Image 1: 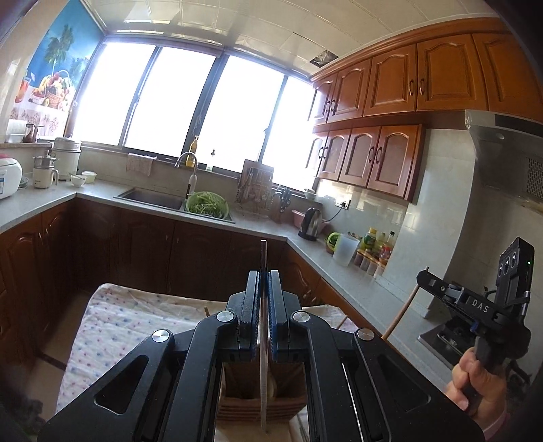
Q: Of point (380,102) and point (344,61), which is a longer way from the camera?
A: point (344,61)
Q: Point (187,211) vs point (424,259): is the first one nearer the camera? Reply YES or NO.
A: NO
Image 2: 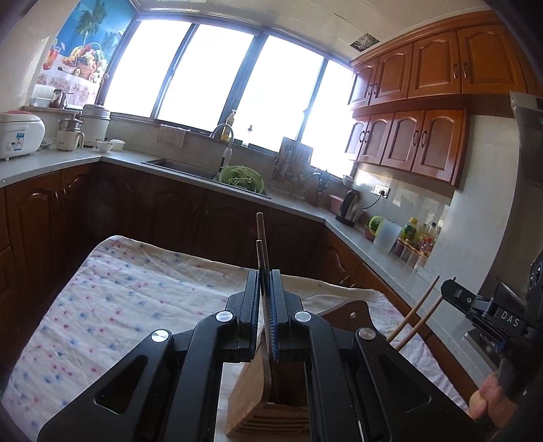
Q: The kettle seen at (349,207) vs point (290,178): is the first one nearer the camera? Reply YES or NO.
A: YES
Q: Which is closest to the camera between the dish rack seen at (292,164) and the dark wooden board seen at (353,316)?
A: dark wooden board
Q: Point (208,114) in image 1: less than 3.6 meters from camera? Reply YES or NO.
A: YES
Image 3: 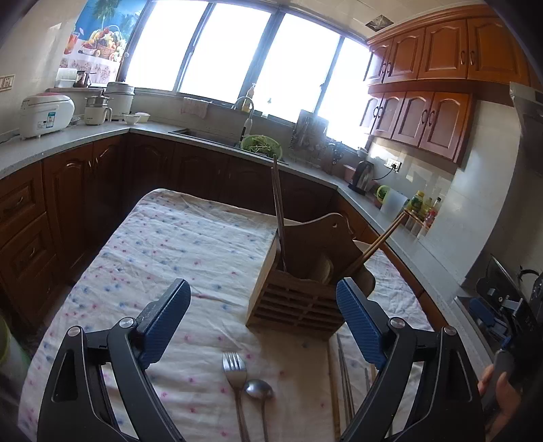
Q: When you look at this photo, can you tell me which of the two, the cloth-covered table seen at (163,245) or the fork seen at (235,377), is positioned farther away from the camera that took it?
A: cloth-covered table
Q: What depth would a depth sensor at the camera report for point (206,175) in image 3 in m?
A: 1.23
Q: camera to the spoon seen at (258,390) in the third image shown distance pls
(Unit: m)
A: 0.19
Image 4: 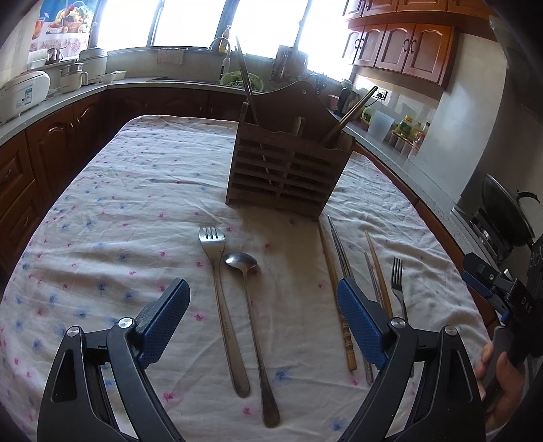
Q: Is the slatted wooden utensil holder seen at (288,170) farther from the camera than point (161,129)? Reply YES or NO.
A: NO
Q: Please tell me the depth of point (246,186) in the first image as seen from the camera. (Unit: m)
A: 1.58
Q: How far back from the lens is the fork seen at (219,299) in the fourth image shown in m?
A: 0.18
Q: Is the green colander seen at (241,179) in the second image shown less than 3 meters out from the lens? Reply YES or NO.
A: YES
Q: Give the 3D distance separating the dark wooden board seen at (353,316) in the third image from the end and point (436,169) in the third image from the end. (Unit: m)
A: 1.03
